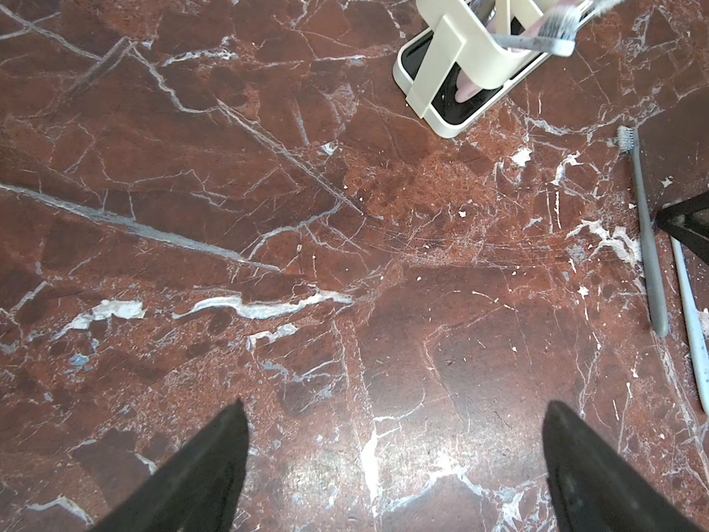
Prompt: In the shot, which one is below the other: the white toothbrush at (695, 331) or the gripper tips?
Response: The gripper tips

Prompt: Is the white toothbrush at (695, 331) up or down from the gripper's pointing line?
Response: Down

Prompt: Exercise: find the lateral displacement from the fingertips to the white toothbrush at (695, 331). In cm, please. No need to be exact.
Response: 28 centimetres to the right

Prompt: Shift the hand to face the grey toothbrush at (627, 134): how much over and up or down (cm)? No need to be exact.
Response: 23 centimetres to the right and 1 centimetre up

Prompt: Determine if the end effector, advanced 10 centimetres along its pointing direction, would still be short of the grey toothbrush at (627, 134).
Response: Yes

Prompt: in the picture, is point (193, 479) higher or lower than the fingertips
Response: Lower

